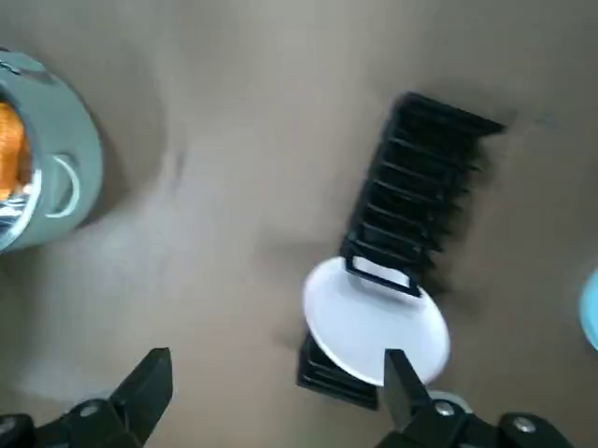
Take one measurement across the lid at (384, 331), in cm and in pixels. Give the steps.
Real size ≈ 17.6 cm
Endpoints: (304, 300), (447, 356)
Apparent size = √((447 - 304)² + (356 - 300)²) = 154 px
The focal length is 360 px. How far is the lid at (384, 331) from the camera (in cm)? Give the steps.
Depth = focal length · real size / apparent size = 360 · 17.6 / 154 = 41.1 cm
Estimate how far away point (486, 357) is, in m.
0.544
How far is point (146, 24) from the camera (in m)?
0.470
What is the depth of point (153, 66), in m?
0.481
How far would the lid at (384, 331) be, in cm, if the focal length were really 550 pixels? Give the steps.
Depth = focal length · real size / apparent size = 550 · 17.6 / 154 = 62.9 cm
